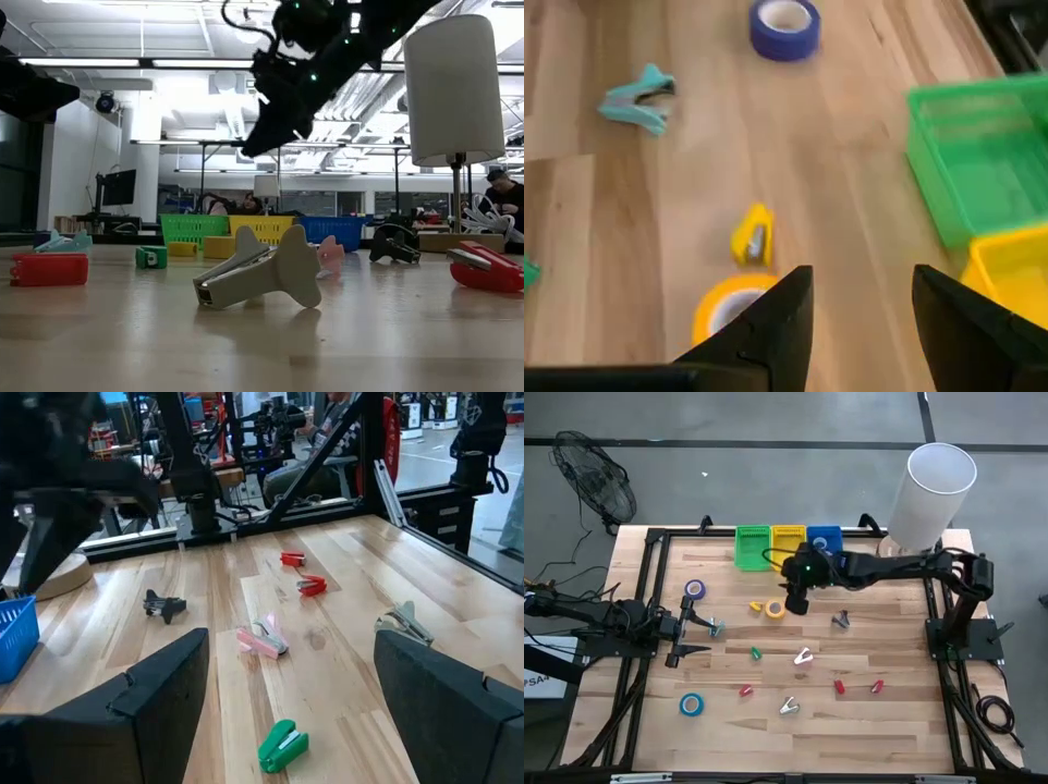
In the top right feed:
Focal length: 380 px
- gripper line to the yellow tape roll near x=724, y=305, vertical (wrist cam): down: 6.8 cm
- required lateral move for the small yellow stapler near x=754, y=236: left
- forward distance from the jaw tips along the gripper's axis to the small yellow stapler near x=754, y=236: 12.9 cm
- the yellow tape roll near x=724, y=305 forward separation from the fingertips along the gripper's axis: 8.7 cm
